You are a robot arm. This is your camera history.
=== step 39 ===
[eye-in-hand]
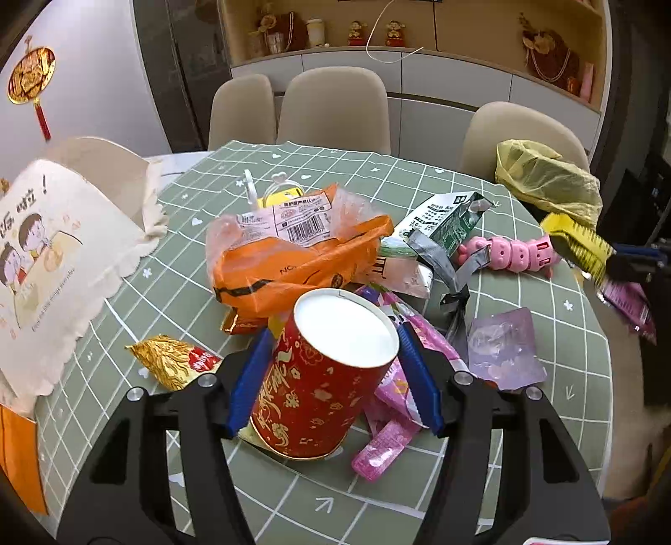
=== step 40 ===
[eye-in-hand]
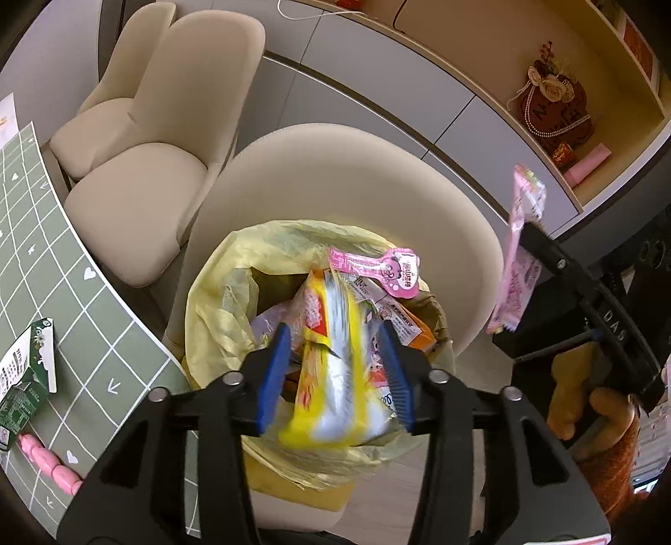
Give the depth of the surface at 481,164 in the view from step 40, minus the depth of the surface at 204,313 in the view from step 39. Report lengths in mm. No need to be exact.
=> 304 millimeters
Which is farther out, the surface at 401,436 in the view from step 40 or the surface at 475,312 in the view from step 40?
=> The surface at 475,312 in the view from step 40
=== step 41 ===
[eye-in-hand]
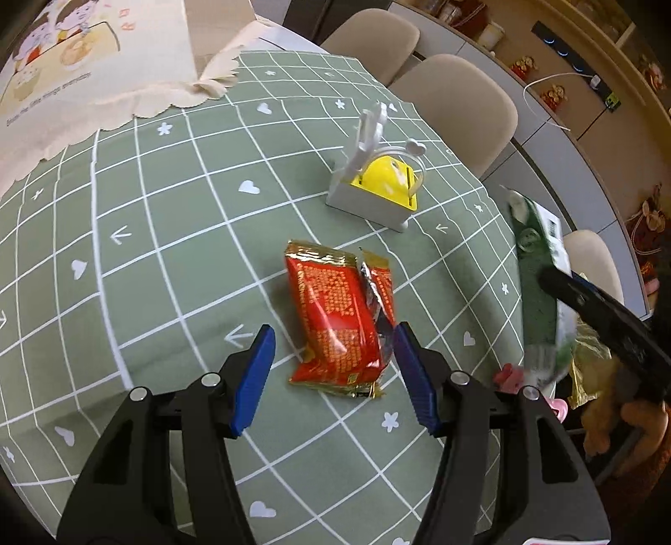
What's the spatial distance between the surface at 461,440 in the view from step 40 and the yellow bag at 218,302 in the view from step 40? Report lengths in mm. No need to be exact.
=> About 156 millimeters
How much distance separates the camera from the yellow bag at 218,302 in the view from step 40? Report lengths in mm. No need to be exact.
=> About 158 millimeters
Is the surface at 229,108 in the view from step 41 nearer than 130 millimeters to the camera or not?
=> No
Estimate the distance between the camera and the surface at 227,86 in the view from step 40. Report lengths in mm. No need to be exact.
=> About 469 millimeters
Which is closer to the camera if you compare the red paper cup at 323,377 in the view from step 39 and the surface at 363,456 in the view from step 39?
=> The red paper cup at 323,377 in the view from step 39
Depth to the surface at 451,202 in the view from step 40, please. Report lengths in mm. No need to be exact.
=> About 243 millimeters
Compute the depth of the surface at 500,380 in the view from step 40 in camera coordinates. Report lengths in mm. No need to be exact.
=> About 1320 millimeters
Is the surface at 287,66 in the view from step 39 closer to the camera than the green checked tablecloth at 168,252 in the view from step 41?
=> No
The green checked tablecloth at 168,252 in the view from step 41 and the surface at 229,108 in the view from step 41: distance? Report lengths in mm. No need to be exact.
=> About 164 millimeters
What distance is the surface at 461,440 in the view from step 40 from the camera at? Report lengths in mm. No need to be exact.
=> About 48 millimeters
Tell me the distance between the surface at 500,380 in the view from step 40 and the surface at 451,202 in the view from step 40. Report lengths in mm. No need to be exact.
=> About 1676 millimeters
